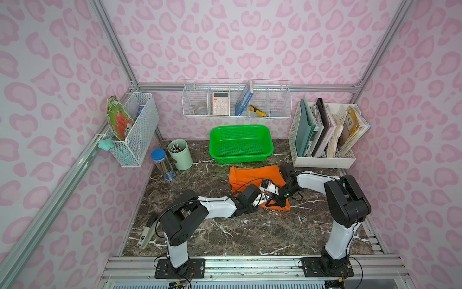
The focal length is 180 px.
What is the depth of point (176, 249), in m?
0.550
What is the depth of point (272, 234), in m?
0.841
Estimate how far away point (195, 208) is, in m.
0.526
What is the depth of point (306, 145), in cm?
95.1
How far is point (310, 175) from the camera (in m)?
0.679
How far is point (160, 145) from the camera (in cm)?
126.7
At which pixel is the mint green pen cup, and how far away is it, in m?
(179, 148), 0.954 m
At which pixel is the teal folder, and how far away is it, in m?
(306, 129), 0.882 m
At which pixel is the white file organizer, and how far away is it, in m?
(311, 134), 0.883 m
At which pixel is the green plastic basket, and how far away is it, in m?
(232, 143), 1.208 m
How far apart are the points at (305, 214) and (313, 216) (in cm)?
3.7
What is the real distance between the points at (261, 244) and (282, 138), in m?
0.711
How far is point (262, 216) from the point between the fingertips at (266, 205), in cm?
5.7
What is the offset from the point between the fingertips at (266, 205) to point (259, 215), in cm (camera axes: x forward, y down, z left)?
-0.9, 4.6, 3.4
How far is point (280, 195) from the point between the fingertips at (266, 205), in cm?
11.5
